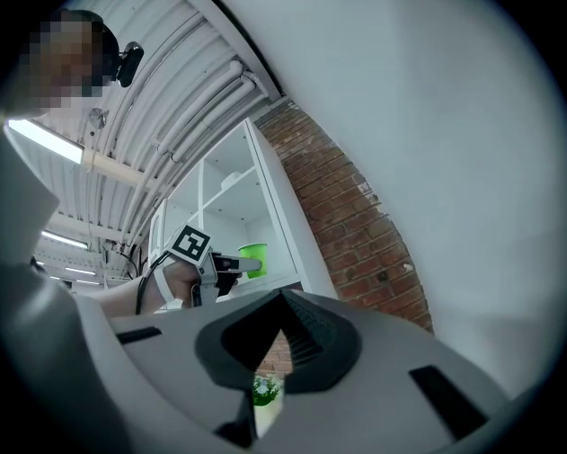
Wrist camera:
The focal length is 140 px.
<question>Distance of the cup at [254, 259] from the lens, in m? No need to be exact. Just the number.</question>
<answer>0.30</answer>
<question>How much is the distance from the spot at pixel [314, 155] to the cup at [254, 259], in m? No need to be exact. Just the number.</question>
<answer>0.65</answer>
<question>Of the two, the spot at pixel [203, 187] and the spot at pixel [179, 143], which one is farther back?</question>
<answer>spot at pixel [179, 143]</answer>
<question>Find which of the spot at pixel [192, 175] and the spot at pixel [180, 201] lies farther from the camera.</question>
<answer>spot at pixel [180, 201]</answer>
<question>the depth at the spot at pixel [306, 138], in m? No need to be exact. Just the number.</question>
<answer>0.73</answer>
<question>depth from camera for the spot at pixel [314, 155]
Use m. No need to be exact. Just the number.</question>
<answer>0.68</answer>
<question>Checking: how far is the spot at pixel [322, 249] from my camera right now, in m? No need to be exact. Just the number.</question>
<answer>0.56</answer>
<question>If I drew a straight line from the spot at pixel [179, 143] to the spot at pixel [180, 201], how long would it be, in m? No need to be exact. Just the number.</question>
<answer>0.89</answer>
